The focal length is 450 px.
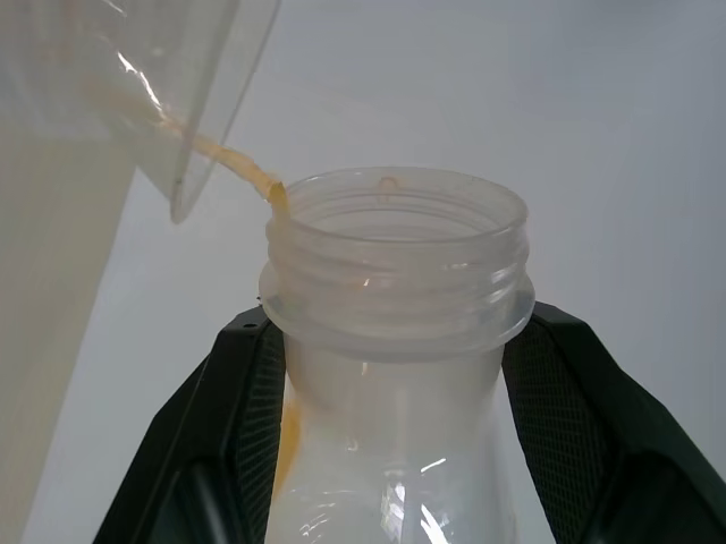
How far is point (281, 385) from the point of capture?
8.2 centimetres

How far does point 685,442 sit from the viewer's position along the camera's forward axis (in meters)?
0.060

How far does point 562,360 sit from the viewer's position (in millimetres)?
69

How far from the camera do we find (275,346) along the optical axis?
7.9 cm

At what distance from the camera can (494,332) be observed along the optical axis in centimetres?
7.8

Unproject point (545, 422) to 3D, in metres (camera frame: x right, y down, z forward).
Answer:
(0.031, 0.025, 0.075)

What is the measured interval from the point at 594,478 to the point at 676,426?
1.3 cm

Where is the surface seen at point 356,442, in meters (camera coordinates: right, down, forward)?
(0.000, 0.036, 0.095)

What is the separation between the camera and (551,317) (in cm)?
7.8

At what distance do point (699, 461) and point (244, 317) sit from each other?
0.071 m

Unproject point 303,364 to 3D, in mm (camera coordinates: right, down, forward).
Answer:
(-10, 17, 83)

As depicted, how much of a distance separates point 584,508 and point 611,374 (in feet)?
0.064

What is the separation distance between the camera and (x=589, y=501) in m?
0.063

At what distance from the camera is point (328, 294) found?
7.6cm

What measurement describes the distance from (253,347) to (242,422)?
0.51 inches

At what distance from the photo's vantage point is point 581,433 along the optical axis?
64 mm

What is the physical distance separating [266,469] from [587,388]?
5.1cm
